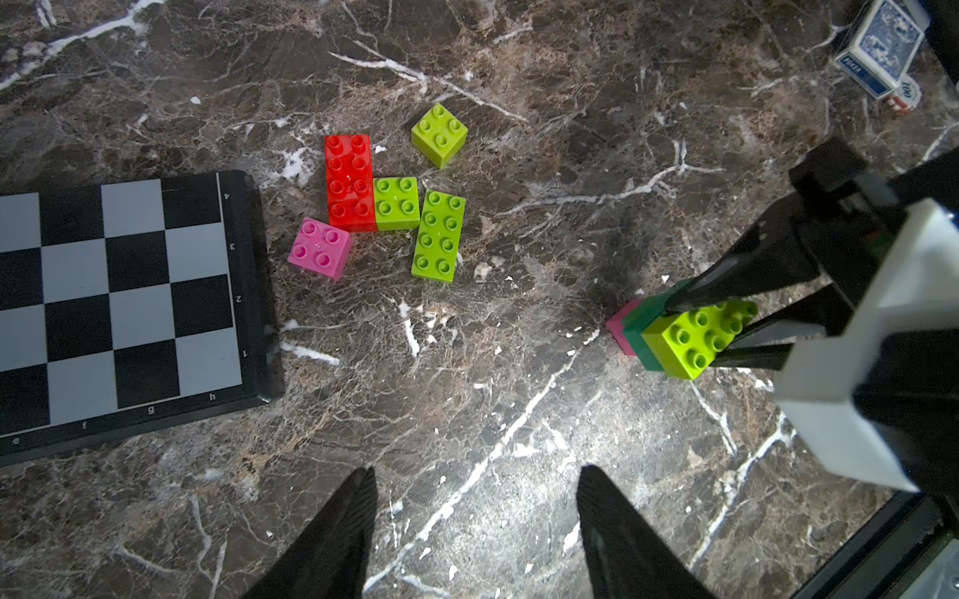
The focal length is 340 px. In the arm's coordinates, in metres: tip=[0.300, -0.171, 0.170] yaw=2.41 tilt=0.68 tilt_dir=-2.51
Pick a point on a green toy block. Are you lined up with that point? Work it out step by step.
Green toy block: pixel (680, 336)
Spot straight below the gripper: (435, 408)
Gap right in the picture ≈ 0.137 m
Gap up in the picture ≈ 0.045 m
Picture right, in the arm's axes = (cos(yaw), sin(yaw)) = (cos(2.41), sin(2.41)) = (-0.744, 0.668)
Picture up, in the arm's axes = (-sin(yaw), cos(yaw)) = (-0.668, -0.744)
Move = gap right × picture right + gap up × picture up = 0.137 × (-0.744, 0.668) + 0.045 × (-0.668, -0.744) = (-0.132, 0.058) m
Target = tip + move = (0.300, -0.171) + (-0.132, 0.058) = (0.168, -0.113) m
Length of the move = √((-0.132)² + 0.058²) = 0.144 m
Lined up (within 0.02 m)? 0.144 ≥ 0.02, so no
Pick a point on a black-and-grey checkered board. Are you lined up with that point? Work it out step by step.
Black-and-grey checkered board: pixel (119, 307)
Spot straight below the gripper: (435, 408)
Gap right in the picture ≈ -0.187 m
Gap up in the picture ≈ 0.060 m
Picture right, in the arm's axes = (cos(yaw), sin(yaw)) = (cos(2.41), sin(2.41)) = (-0.744, 0.668)
Picture up, in the arm's axes = (-sin(yaw), cos(yaw)) = (-0.668, -0.744)
Move = gap right × picture right + gap up × picture up = -0.187 × (-0.744, 0.668) + 0.060 × (-0.668, -0.744) = (0.099, -0.170) m
Target = tip + move = (0.300, -0.171) + (0.099, -0.170) = (0.399, -0.341) m
Length of the move = √(0.099² + (-0.170)²) = 0.197 m
Lined up (within 0.02 m)? 0.197 ≥ 0.02, so no
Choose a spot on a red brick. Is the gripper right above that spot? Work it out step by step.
Red brick: pixel (349, 181)
Spot straight below the gripper: (435, 408)
Gap right in the picture ≈ -0.066 m
Gap up in the picture ≈ 0.149 m
Picture right, in the arm's axes = (cos(yaw), sin(yaw)) = (cos(2.41), sin(2.41)) = (-0.744, 0.668)
Picture up, in the arm's axes = (-sin(yaw), cos(yaw)) = (-0.668, -0.744)
Move = gap right × picture right + gap up × picture up = -0.066 × (-0.744, 0.668) + 0.149 × (-0.668, -0.744) = (-0.050, -0.155) m
Target = tip + move = (0.300, -0.171) + (-0.050, -0.155) = (0.250, -0.326) m
Length of the move = √((-0.050)² + (-0.155)²) = 0.163 m
Lined up (within 0.02 m)? 0.163 ≥ 0.02, so no
